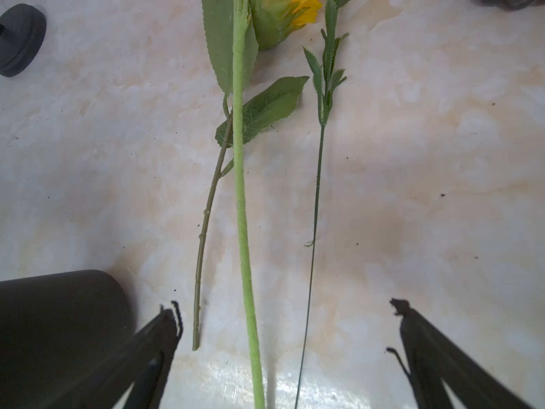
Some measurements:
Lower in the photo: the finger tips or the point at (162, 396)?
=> The point at (162, 396).
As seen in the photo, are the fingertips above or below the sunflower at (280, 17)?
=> Below.
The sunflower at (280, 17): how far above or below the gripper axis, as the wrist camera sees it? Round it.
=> 13 cm up.
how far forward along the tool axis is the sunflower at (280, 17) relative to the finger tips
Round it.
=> About 16 cm.
